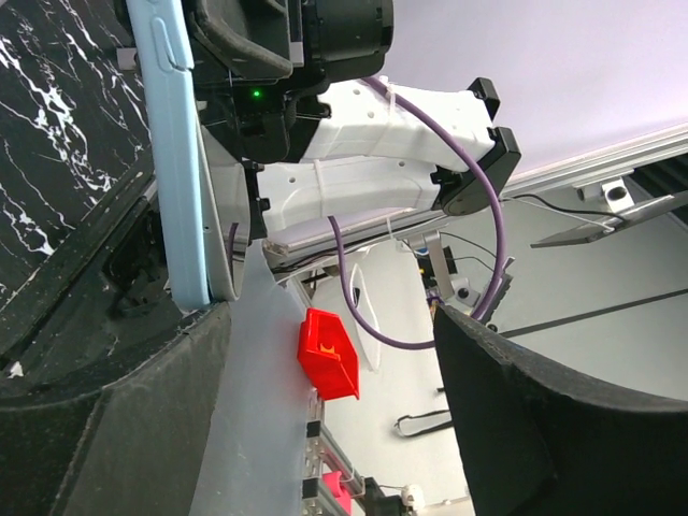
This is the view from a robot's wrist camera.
Depth estimate for point (x=640, y=273), please.
A: 110 centimeters
B: 294 centimeters
C: 180 centimeters
D: 479 centimeters
B
How much more depth does point (x=397, y=446) have than point (x=289, y=51)?
A: 212 centimeters
B: 147 centimeters
A
farther from camera: point (x=684, y=181) than point (x=277, y=350)?
A: Yes
B: No
A
between point (x=318, y=318) and point (x=176, y=103) which is further from camera
A: point (x=176, y=103)
B: point (x=318, y=318)
B
